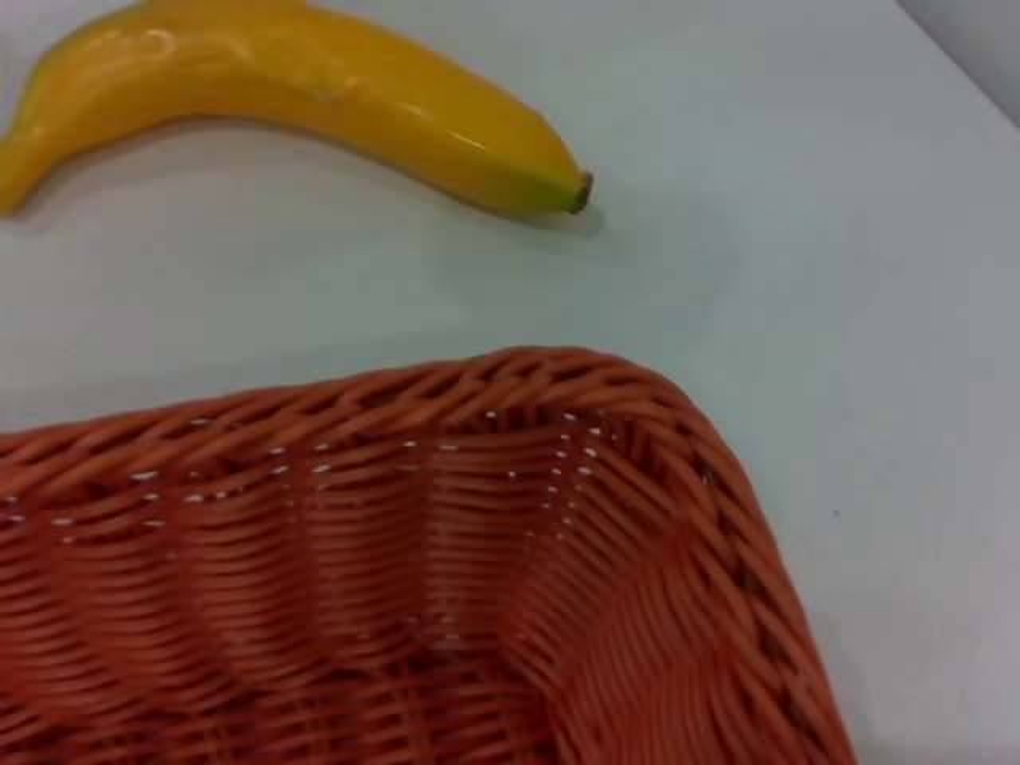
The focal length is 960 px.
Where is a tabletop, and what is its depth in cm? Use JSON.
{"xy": [767, 257], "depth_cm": 31.9}
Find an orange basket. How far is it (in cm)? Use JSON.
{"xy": [478, 604], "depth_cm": 22.6}
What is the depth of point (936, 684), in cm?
25.3
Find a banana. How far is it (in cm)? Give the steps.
Location: (305, 88)
Endpoints: (18, 108), (528, 107)
Apparent size = √((528 - 18)² + (108 - 107)²) = 510 px
Physical size ≈ 15.2 cm
Distance = focal length × physical size / apparent size = 960 × 15.2 / 510 = 28.6 cm
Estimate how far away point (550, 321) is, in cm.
29.9
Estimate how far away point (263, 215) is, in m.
0.309
